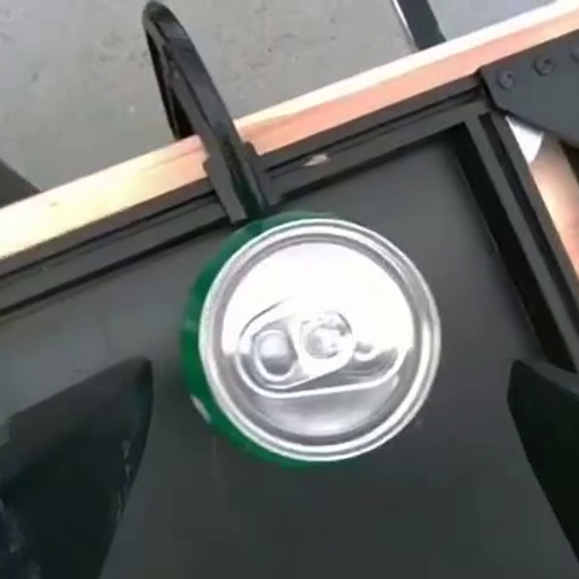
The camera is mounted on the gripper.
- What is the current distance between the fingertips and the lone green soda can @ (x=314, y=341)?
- 0.4 in
